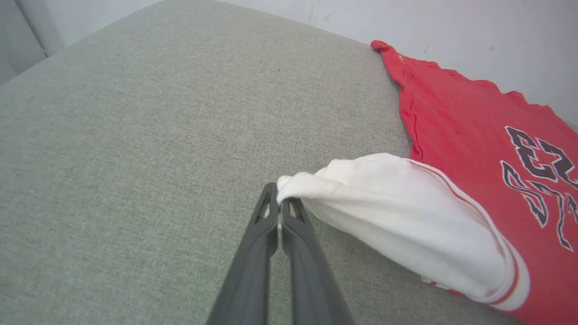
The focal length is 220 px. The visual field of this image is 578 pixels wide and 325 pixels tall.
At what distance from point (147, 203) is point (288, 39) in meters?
0.266

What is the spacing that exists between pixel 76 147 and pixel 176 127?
0.067 metres

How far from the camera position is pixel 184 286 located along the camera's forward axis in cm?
10.9

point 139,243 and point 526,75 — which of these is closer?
point 139,243

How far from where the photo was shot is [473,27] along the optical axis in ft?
1.472

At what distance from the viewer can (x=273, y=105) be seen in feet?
0.646

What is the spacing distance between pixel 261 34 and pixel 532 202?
1.105 feet

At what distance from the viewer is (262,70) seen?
0.230m

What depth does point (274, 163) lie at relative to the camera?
161mm

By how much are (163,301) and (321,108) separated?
178 mm

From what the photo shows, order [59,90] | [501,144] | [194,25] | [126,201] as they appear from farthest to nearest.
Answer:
[194,25]
[501,144]
[59,90]
[126,201]

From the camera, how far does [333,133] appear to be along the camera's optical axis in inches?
7.39

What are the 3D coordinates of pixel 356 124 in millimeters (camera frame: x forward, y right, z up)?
(199, 62, 29)

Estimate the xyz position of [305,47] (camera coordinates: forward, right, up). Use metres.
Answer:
(0.291, 0.023, 0.145)

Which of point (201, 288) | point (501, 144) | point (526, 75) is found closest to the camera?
point (201, 288)

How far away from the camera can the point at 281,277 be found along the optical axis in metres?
0.120

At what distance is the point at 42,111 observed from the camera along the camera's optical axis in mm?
160

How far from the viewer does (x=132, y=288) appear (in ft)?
0.343

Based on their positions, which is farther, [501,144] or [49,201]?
[501,144]

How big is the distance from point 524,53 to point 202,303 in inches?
29.19

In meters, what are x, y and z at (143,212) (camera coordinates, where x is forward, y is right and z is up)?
(0.129, -0.086, -0.033)

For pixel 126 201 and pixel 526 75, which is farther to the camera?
pixel 526 75

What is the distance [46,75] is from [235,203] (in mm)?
217
